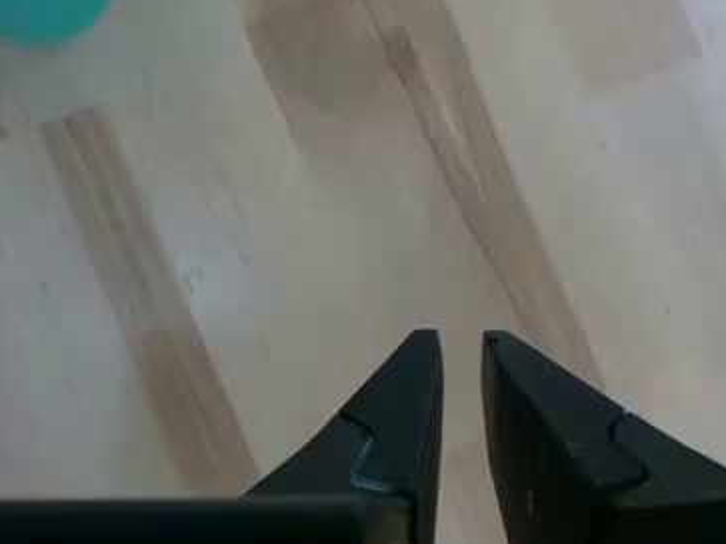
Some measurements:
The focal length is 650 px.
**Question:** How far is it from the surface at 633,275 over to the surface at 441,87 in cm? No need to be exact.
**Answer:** 8 centimeters

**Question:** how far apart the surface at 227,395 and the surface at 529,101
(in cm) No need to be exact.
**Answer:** 12 centimeters

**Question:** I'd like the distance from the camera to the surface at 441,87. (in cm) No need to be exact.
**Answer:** 19 centimeters

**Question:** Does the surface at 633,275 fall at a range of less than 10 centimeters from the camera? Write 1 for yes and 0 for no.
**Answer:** 0

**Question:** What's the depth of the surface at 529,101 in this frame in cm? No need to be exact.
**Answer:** 19 centimeters

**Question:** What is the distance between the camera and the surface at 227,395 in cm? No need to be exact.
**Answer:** 18 centimeters

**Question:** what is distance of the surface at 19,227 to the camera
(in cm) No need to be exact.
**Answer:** 18 centimeters

